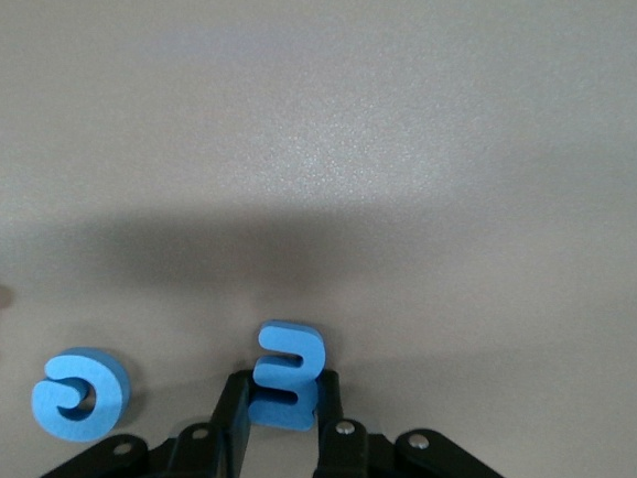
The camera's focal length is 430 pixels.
Is there a blue letter in this image?

Yes

Compute the norm of the vector from the spot at (359, 68) to the spot at (168, 336). Give it in centimetres.

11.6 centimeters

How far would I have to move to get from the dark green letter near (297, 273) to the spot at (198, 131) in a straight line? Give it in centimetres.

Not visible

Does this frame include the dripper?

No

Is the spot at (216, 371) more than 7 centimeters from where the picture was taken?

Yes

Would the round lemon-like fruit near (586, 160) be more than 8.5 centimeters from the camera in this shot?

Can't see any round lemon-like fruit

